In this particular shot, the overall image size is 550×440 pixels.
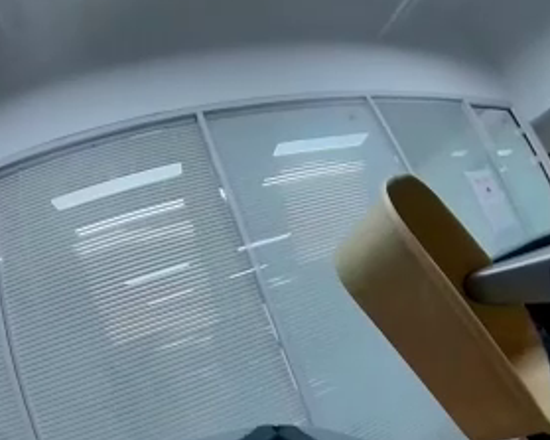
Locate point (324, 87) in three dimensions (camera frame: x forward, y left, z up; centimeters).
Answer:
(178.1, -29.4, 80.7)

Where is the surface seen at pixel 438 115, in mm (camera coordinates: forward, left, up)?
(2009, -1165, 790)

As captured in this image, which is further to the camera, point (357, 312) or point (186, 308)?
point (357, 312)

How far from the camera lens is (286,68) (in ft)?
5.805

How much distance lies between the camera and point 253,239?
1.295m

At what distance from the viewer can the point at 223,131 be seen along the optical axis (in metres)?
1.491

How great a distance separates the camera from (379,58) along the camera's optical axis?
208.1cm

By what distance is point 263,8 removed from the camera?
77.52 inches

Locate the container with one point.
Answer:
(450, 310)

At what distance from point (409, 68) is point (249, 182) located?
1.701 m

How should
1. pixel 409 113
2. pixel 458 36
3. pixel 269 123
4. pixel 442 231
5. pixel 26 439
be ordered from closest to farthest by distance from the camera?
1. pixel 442 231
2. pixel 26 439
3. pixel 269 123
4. pixel 409 113
5. pixel 458 36

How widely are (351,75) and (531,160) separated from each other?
1.900m

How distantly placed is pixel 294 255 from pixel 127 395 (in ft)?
2.966

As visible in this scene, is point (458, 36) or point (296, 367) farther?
point (458, 36)

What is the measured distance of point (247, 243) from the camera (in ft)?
4.204

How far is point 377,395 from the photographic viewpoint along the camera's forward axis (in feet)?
3.720

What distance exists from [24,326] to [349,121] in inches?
75.05

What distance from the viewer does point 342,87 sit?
5.987 feet
